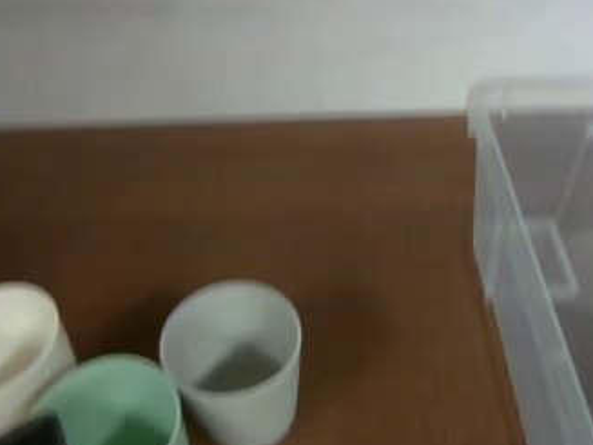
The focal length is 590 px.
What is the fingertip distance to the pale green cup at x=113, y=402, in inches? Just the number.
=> 10.9
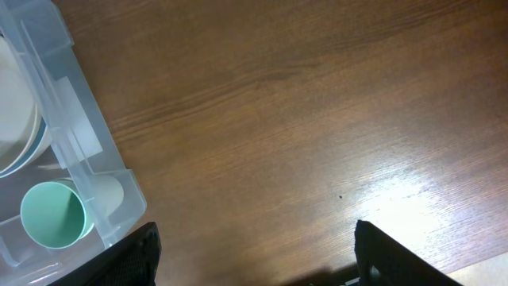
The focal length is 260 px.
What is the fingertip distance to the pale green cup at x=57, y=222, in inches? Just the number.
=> 12.4
